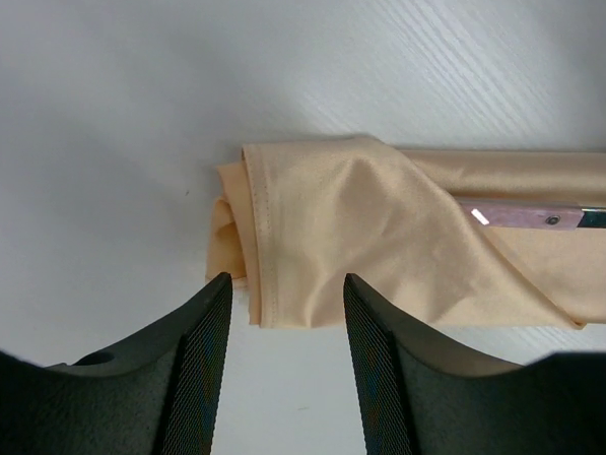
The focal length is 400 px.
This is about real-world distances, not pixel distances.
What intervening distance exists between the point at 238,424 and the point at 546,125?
0.248m

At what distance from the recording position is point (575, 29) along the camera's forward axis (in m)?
0.195

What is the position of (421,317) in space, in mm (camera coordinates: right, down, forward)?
(64, 49, 216)

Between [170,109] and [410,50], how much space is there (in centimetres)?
11.8

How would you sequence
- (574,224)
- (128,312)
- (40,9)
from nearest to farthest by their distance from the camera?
(40,9)
(574,224)
(128,312)

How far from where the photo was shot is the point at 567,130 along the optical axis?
0.210 m

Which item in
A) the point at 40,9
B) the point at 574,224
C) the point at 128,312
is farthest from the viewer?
the point at 128,312

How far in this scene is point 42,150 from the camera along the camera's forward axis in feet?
0.622

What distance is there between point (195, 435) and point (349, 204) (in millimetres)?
126

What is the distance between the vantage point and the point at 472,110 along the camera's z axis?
20.2 centimetres

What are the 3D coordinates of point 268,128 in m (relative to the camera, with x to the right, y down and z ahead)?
(-0.017, -0.049, 0.196)

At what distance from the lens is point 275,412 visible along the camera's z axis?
25.0 centimetres

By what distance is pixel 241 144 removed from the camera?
19.7cm

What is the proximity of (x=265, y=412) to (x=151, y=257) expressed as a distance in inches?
4.83

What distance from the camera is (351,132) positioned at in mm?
201

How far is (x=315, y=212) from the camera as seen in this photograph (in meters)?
0.191

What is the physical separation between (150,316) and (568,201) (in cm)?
22.8

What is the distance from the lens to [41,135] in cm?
18.8

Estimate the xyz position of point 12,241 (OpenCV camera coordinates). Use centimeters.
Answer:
(-15.1, 0.7, 20.1)

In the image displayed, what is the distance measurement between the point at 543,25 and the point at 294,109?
0.413ft

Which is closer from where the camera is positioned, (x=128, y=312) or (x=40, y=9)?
(x=40, y=9)

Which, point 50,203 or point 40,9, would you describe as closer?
point 40,9
